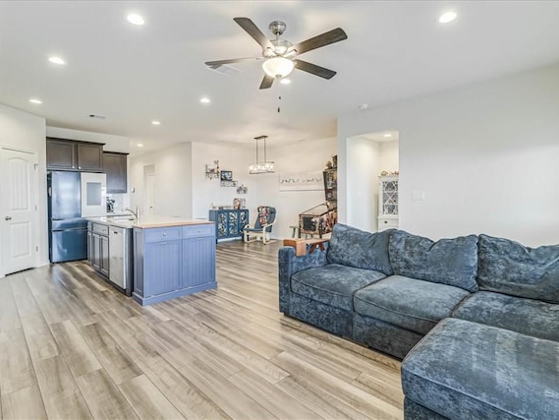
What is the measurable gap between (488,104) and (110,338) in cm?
521

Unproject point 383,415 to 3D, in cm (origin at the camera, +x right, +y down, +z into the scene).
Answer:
(61, 119, 170)

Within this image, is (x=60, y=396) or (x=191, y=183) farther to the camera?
(x=191, y=183)

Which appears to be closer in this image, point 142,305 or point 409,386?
point 409,386

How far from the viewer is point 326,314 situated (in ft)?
8.83

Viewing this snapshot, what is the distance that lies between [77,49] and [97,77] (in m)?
0.72

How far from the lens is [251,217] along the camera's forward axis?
31.3 ft

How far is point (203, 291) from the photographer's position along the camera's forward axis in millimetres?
3990

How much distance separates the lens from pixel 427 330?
6.65 ft

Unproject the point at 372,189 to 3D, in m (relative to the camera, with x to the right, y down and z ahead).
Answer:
(1.97, -0.43, 6.17)

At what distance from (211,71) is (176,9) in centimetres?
118

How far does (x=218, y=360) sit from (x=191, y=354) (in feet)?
0.85

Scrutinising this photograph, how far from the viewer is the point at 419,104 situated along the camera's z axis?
454 centimetres

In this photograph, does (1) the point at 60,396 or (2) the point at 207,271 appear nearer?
(1) the point at 60,396

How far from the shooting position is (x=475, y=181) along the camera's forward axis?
4.10 m

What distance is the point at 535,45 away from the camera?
2981 millimetres

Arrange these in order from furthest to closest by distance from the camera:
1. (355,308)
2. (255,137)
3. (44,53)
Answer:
(255,137) > (44,53) > (355,308)

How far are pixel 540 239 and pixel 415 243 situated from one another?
2166 mm

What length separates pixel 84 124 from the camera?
6.09 meters

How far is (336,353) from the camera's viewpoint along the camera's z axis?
2383 mm

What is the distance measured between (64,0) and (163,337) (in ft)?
9.31

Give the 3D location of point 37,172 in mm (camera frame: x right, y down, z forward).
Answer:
(-4371, -672, 5471)

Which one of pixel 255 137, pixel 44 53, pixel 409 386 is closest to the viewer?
pixel 409 386
